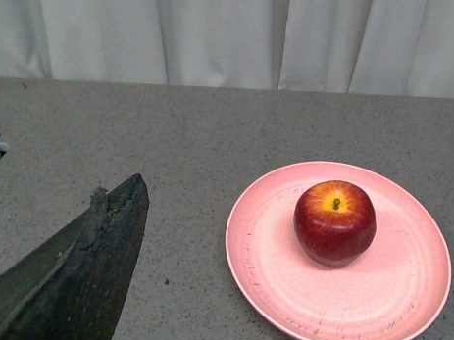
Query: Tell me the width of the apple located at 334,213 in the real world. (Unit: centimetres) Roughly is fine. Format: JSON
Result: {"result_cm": 8}
